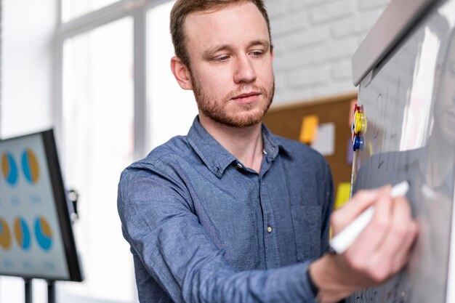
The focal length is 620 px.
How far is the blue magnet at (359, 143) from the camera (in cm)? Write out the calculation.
Edge pixels: (356, 135), (356, 151)
True size ≈ 2.5 cm
Apparent size = 151 - 135 = 16 px
Depth = focal length * true size / apparent size = 620 * 2.5 / 16 = 96.9 cm
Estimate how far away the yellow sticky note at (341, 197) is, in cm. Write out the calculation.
Edge pixels: (344, 182), (341, 206)
True size ≈ 8.5 cm
Apparent size = sqrt((344 - 341)^2 + (206 - 182)^2) = 24 px
Depth = focal length * true size / apparent size = 620 * 8.5 / 24 = 219.6 cm
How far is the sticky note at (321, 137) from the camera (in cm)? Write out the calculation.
Edge pixels: (323, 123), (323, 156)
True size ≈ 11.9 cm
Apparent size = 156 - 123 = 33 px
Depth = focal length * true size / apparent size = 620 * 11.9 / 33 = 223.6 cm
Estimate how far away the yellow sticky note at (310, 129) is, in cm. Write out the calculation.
Edge pixels: (313, 114), (306, 143)
True size ≈ 11.2 cm
Apparent size = sqrt((313 - 306)^2 + (143 - 114)^2) = 30 px
Depth = focal length * true size / apparent size = 620 * 11.2 / 30 = 231.5 cm
